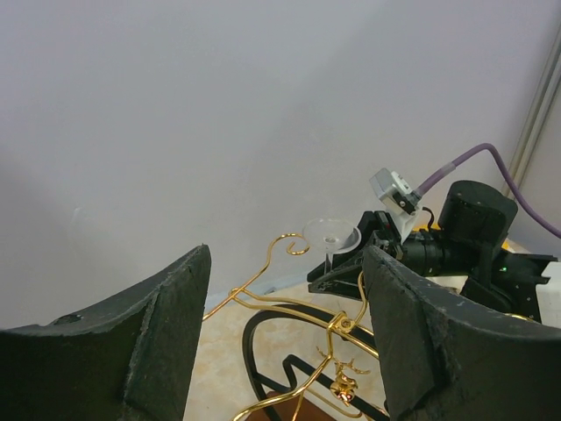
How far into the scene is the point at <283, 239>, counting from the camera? 0.703 m
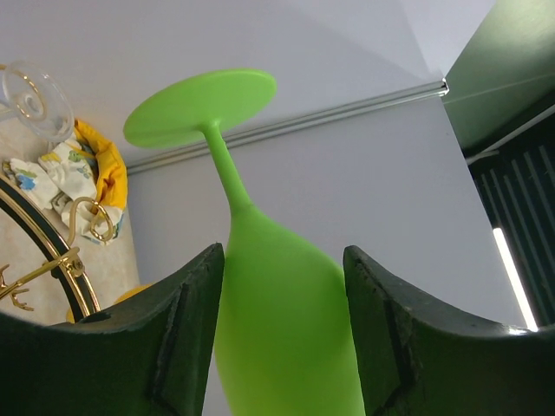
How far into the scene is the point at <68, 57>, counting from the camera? 0.553 m
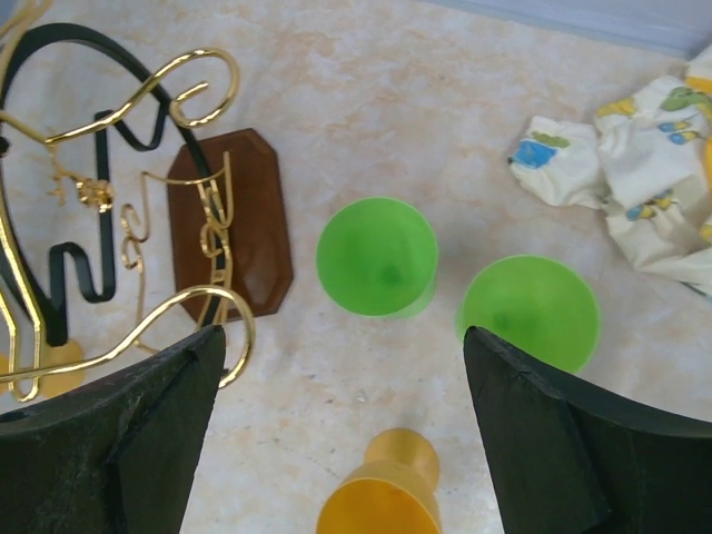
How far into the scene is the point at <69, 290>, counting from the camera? 0.529 m
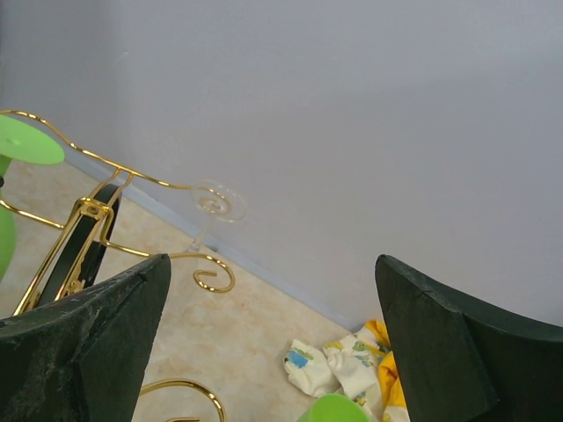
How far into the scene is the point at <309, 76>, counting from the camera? 0.533 m
